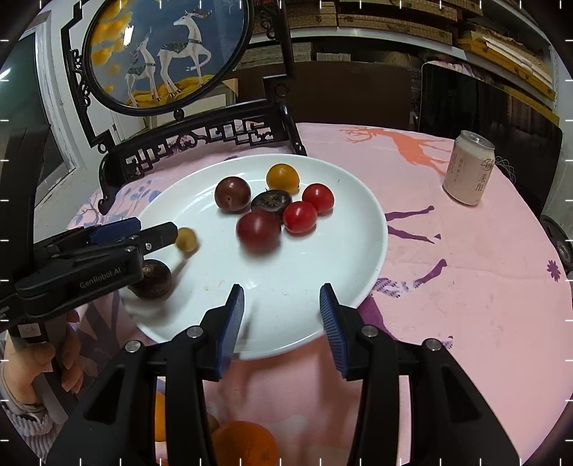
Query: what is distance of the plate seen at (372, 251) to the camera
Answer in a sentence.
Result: In camera coordinates, the plate seen at (372, 251) has a depth of 15.8 cm.
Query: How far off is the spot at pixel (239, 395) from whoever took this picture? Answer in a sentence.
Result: The spot at pixel (239, 395) lies at roughly 11.7 cm from the camera.
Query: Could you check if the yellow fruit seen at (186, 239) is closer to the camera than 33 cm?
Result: Yes
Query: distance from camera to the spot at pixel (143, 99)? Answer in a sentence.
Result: The estimated depth of the spot at pixel (143, 99) from the camera is 26.3 cm.
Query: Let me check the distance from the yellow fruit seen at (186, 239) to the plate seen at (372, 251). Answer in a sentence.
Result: The vector from the yellow fruit seen at (186, 239) to the plate seen at (372, 251) has a length of 16.5 cm.
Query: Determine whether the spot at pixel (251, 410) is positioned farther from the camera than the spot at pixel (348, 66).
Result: No
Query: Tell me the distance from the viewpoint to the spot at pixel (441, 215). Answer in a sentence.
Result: The range from the camera to the spot at pixel (441, 215) is 21.2 cm.
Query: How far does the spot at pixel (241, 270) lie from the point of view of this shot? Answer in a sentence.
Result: The camera sees the spot at pixel (241, 270) at a depth of 18.8 cm.
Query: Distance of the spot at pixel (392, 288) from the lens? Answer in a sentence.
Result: Along the camera's viewing axis, the spot at pixel (392, 288) is 16.1 cm out.
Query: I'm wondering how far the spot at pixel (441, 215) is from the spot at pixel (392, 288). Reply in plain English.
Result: Straight-line distance, the spot at pixel (392, 288) to the spot at pixel (441, 215): 12.8 cm.
